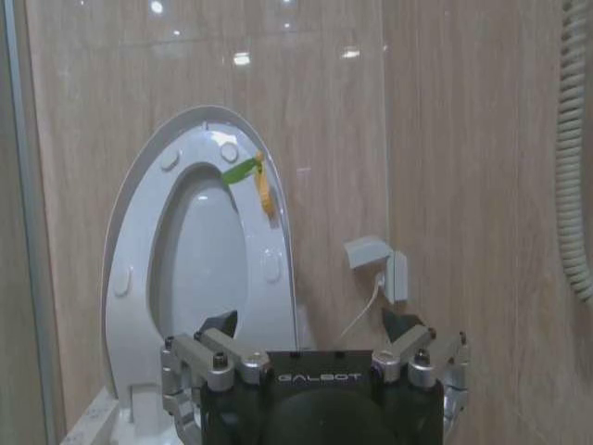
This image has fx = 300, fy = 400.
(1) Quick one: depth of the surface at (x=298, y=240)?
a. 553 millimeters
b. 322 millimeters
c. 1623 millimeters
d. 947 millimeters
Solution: d
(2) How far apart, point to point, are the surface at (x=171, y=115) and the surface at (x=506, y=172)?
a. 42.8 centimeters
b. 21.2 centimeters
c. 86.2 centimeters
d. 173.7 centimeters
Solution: c
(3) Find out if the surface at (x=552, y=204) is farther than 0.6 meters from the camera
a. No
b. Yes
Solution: a
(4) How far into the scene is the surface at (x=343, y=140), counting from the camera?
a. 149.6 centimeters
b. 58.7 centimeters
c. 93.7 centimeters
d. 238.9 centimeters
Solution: c
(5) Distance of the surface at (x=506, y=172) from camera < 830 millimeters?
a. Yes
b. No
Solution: a
